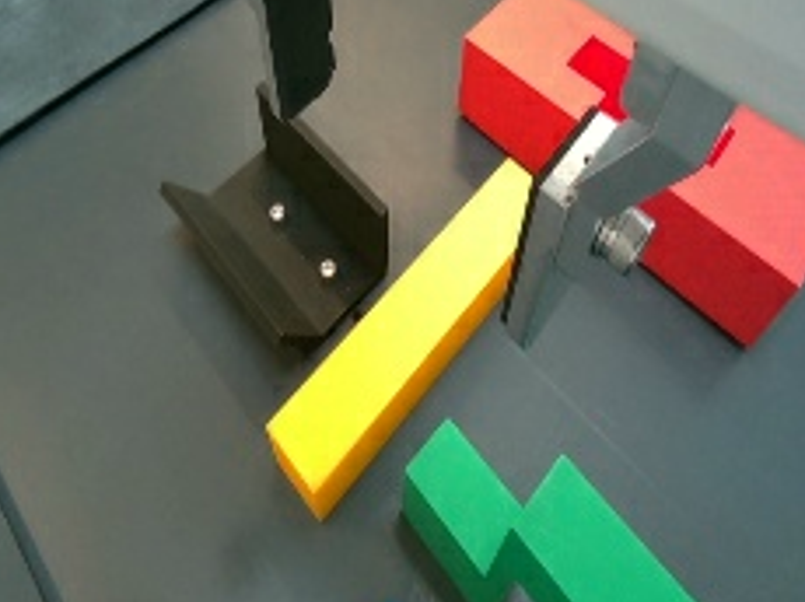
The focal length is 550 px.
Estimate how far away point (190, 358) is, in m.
0.333
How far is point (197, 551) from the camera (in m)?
0.285
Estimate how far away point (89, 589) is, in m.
0.277
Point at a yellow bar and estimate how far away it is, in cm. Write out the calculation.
Pixel: (337, 425)
Opposite edges: (377, 307), (447, 365)
Span in the image = √((447 − 377)² + (365 − 307)²) = 91 px
Real span ≈ 5.0 cm
Depth = focal length × real span ÷ span in the image = 550 × 5.0 ÷ 91 = 30.2 cm
